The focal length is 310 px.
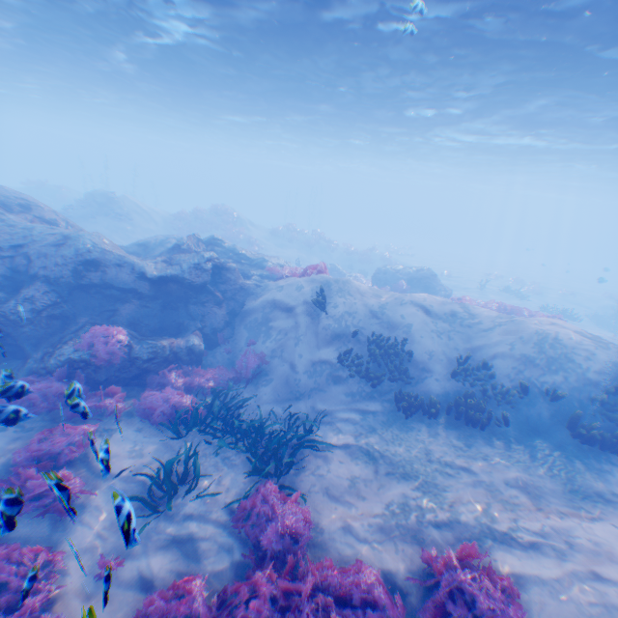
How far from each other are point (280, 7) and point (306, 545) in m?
16.4

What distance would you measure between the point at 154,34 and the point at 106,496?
19.0 m

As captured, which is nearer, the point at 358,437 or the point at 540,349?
the point at 358,437

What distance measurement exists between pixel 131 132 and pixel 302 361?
6020 cm

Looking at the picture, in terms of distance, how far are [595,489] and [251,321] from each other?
36.6 ft

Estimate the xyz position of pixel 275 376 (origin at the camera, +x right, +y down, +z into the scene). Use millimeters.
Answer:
(-1198, 2413, 11109)

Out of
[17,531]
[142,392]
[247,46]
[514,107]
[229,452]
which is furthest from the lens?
[514,107]

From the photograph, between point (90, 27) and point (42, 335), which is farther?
point (90, 27)

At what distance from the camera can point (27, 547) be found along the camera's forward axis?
203 inches

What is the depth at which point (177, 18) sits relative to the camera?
42.4 feet

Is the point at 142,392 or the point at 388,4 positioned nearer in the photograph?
the point at 142,392

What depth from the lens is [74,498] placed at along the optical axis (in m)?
6.31

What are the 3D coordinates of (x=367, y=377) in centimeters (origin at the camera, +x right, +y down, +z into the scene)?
(206, 240, 1090)

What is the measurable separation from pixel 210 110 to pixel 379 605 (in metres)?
34.8

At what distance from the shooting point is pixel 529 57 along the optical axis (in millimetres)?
12328

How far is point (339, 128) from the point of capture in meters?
29.3

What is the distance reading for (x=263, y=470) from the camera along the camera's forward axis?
7.11 m

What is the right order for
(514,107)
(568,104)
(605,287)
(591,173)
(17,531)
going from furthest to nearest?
(605,287)
(591,173)
(514,107)
(568,104)
(17,531)

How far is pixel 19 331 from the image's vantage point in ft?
29.5

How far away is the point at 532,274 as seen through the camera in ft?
141

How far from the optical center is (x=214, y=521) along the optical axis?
6453 millimetres

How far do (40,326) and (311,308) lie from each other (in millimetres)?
8710

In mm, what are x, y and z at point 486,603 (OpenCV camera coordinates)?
(2675, 4438, 4664)
